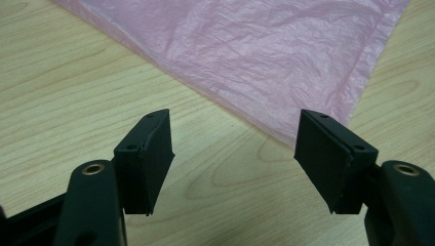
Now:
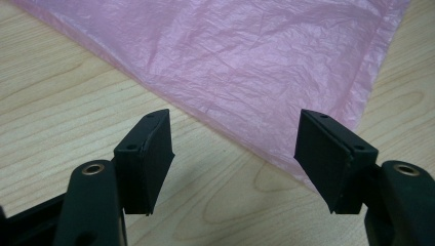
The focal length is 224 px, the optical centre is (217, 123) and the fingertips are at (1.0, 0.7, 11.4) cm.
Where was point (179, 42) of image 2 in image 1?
[193, 32]
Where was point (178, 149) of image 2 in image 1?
[190, 123]
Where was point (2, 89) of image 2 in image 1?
[35, 69]
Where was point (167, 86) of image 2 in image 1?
[182, 69]
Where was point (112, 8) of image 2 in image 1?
[133, 1]
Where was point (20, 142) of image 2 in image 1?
[50, 114]
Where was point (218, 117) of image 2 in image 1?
[227, 96]
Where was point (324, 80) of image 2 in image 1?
[325, 67]
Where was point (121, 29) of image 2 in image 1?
[141, 19]
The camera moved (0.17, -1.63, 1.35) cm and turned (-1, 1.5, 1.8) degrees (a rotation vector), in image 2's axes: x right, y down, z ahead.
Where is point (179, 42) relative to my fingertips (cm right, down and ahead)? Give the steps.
Match in image 1: (193, 32)
Lens distortion: small
Without the rotation = (193, 32) rotated by (1, -1.5, -1.8) degrees = (184, 28)
Disparity in y = 28 - 42 = -14 px
Pixels from centre = 28 - 123 = -95 px
Depth = (focal length * move down - pixels from centre * move ahead) / disparity = (224 * (-1.63) - (-95) * 1.35) / (-14) = (-365.12 - (-128.25)) / (-14) = -236.87 / (-14) = 16.9 cm
Right of the camera = (x - centre x) * depth / focal length = (179 - 217) * 16.9 / 224 = -2.9 cm
Down from the camera = (y - centre y) * depth / focal length = (42 - 123) * 16.9 / 224 = -6.1 cm
From the fingertips = (right, down, depth) - fingertips = (-2.9, -6.1, 16.9) - (1.0, 0.7, 11.4) = (-3.9, -6.8, 5.5) cm
Between the fingers? no
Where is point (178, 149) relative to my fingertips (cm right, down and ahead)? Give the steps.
Match in image 1: (190, 123)
Lens distortion: small
Without the rotation = (190, 123) rotated by (1, -1.5, -1.8) degrees = (184, 120)
Disparity in y = 120 - 149 = -29 px
Pixels from centre = 120 - 123 = -3 px
Depth = (focal length * move down - pixels from centre * move ahead) / disparity = (224 * (-1.63) - (-3) * 1.35) / (-29) = (-365.12 - (-4.05)) / (-29) = -361.07 / (-29) = 12.5 cm
Right of the camera = (x - centre x) * depth / focal length = (178 - 217) * 12.5 / 224 = -2.2 cm
Down from the camera = (y - centre y) * depth / focal length = (149 - 123) * 12.5 / 224 = 1.5 cm
From the fingertips = (right, down, depth) - fingertips = (-2.2, 1.5, 12.5) - (1.0, 0.7, 11.4) = (-3.2, 0.8, 1.1) cm
Between the fingers? maybe
